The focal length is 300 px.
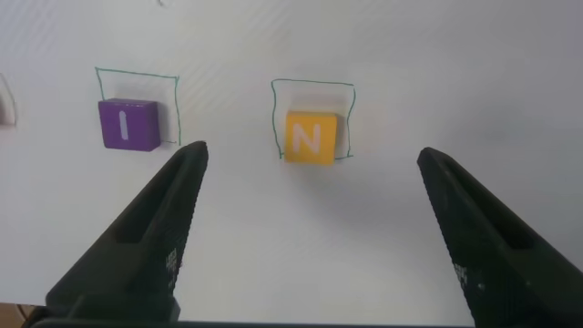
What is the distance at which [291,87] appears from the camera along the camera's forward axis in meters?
0.179

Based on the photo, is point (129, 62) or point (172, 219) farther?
point (129, 62)

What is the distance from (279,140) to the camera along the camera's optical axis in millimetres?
191

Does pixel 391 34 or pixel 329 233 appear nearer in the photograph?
pixel 391 34

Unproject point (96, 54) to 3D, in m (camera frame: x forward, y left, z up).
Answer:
(0.179, 0.118, 0.069)

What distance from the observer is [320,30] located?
6.59 inches

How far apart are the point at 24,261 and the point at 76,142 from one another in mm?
122

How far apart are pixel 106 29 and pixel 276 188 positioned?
0.464ft

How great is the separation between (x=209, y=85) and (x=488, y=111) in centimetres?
17.0

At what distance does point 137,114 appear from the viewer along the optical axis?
6.85 inches

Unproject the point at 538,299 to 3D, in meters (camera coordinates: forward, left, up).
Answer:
(0.065, -0.056, -0.029)

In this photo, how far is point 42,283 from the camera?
0.797 ft

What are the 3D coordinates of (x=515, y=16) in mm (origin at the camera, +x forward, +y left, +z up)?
(159, -123, 82)

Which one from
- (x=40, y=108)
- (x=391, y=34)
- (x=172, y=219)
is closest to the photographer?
(x=172, y=219)

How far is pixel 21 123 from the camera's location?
19.7cm

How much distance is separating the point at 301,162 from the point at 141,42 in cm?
11.9

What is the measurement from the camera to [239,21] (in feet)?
0.552

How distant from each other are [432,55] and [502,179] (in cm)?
9.5

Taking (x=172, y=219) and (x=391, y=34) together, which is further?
(x=391, y=34)

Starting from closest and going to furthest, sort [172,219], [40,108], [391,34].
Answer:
1. [172,219]
2. [391,34]
3. [40,108]

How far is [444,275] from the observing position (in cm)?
21.8

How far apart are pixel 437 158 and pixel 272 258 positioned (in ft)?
0.480

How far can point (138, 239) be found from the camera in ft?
0.274
